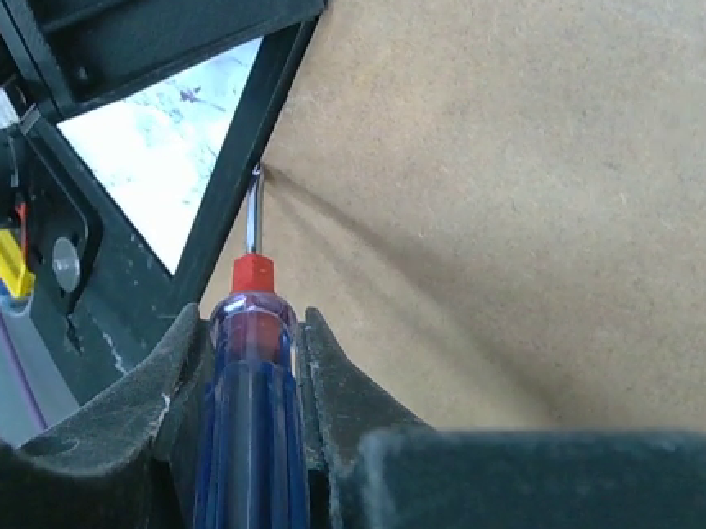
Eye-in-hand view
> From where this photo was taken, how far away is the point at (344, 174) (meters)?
Depth: 0.198 meters.
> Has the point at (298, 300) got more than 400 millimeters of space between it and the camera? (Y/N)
N
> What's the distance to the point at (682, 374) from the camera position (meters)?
Estimated at 0.144 meters.
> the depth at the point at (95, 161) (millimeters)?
Somewhere near 317 millimeters.
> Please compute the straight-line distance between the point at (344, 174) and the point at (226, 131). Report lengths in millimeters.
It's about 57 millimeters.
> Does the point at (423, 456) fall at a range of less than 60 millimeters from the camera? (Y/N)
Y
